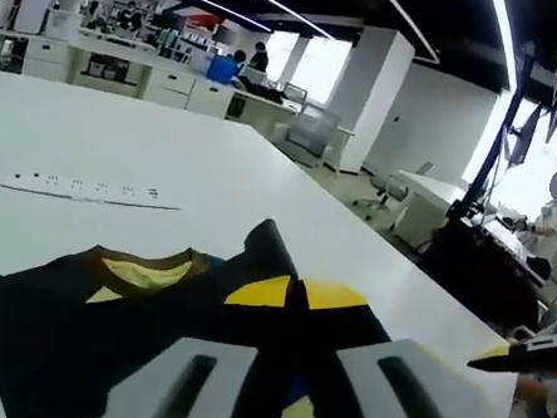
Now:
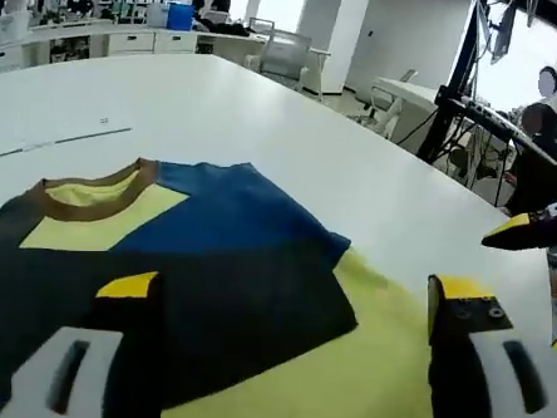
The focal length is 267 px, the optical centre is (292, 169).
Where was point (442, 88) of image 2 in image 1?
[456, 202]
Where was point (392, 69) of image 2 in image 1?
[410, 158]
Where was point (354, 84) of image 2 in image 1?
[372, 166]
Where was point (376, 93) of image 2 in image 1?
[392, 182]
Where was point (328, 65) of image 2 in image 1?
[350, 145]
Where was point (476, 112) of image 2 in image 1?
[482, 233]
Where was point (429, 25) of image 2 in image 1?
[454, 118]
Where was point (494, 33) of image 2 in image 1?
[514, 139]
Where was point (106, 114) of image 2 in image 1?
[154, 183]
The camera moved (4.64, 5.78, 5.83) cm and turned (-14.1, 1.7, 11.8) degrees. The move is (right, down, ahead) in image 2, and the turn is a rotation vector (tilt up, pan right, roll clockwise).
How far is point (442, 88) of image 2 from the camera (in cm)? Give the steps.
Match in image 1: (456, 202)
Lens distortion: too large to triangulate
Depth ≈ 65.9 cm
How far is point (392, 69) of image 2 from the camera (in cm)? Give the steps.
Match in image 1: (410, 158)
Lens distortion: too large to triangulate
Depth ≈ 438.4 cm
